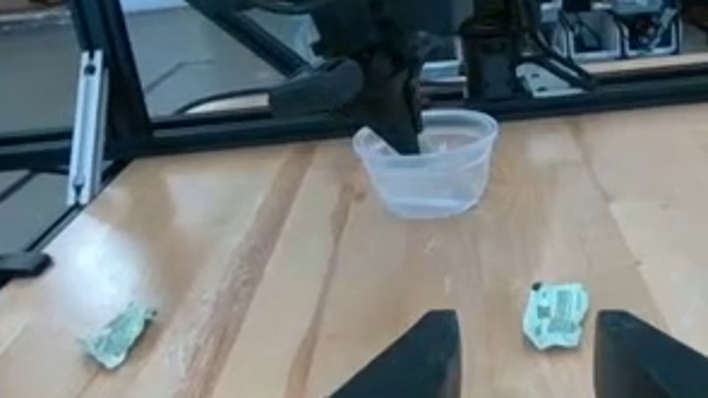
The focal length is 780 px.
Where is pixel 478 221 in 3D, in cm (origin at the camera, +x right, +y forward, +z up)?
(8.9, 54.0, -1.6)

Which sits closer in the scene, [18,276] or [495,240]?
[495,240]

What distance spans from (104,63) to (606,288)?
514 millimetres

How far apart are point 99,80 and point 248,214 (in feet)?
0.74

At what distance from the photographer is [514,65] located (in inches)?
28.59

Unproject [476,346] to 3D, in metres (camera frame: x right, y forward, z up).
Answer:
(0.065, 0.402, -0.077)

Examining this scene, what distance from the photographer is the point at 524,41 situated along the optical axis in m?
0.72

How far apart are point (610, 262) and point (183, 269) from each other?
279 mm

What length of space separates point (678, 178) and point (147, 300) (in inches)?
15.01

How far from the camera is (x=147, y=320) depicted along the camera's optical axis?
476 millimetres

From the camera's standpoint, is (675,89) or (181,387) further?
(675,89)

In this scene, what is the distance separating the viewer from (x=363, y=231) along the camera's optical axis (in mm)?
550

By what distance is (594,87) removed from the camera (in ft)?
2.39

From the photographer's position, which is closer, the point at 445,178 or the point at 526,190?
the point at 445,178

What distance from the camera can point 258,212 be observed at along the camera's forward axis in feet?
2.00

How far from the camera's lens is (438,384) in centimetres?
8.0

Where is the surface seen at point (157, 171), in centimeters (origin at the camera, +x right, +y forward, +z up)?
(-17.6, 73.6, 2.5)

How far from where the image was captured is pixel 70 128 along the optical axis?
2.607 ft

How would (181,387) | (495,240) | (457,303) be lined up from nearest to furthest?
1. (181,387)
2. (457,303)
3. (495,240)

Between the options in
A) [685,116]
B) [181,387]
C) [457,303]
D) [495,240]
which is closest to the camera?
[181,387]

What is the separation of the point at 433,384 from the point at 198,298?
0.43 meters

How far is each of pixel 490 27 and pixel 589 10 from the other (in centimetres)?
164.9

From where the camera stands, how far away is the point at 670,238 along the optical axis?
477 millimetres
